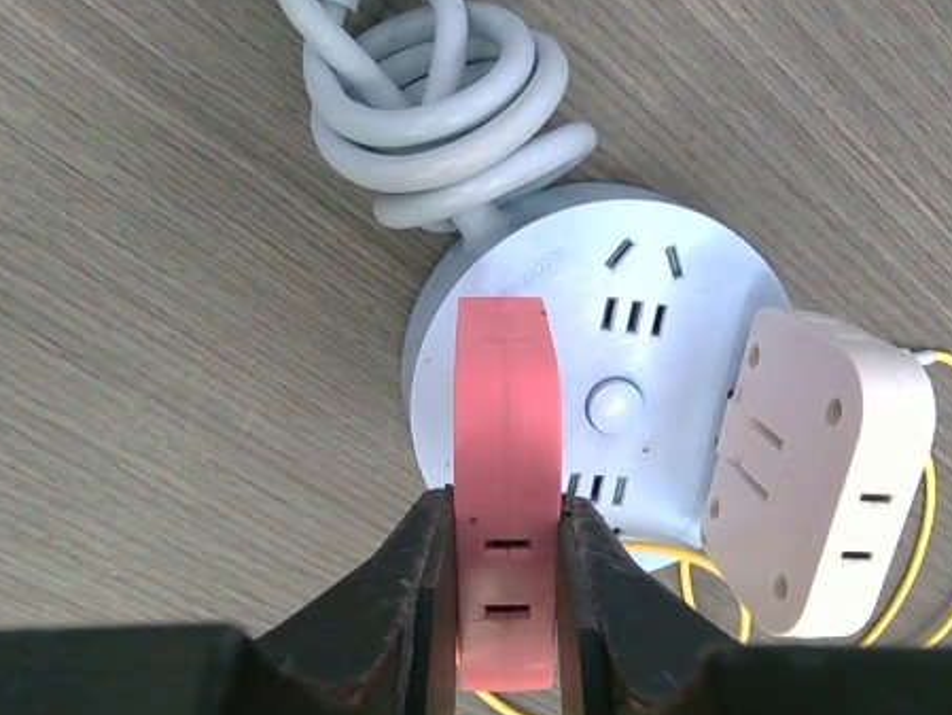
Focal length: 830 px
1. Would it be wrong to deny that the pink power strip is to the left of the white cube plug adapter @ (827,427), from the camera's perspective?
yes
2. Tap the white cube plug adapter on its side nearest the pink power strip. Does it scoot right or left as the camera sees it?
right
